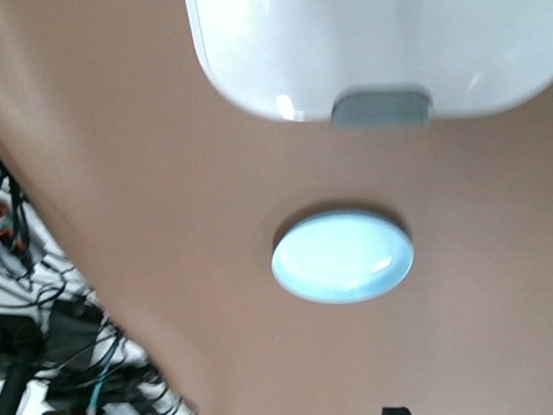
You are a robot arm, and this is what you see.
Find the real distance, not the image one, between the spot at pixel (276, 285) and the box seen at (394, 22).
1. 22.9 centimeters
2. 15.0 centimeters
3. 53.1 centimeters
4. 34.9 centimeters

3.

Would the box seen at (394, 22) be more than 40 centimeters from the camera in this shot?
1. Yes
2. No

2.

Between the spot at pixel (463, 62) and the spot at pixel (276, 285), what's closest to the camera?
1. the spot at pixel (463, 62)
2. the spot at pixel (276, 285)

1.

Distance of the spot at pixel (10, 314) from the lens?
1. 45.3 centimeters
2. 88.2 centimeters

2.

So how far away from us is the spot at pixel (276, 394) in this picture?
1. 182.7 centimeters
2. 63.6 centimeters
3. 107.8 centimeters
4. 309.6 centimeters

3.

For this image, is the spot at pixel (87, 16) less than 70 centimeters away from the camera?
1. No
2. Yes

2.

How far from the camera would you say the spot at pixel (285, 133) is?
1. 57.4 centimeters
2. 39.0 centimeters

1.

